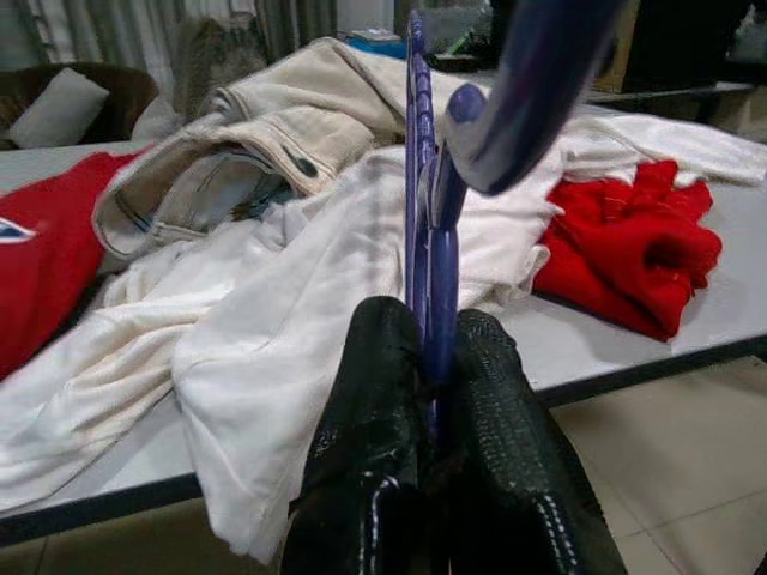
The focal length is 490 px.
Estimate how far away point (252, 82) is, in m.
0.359
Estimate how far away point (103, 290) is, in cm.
32.5
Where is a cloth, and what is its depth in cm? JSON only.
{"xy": [632, 252], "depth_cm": 28.3}
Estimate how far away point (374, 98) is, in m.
0.418
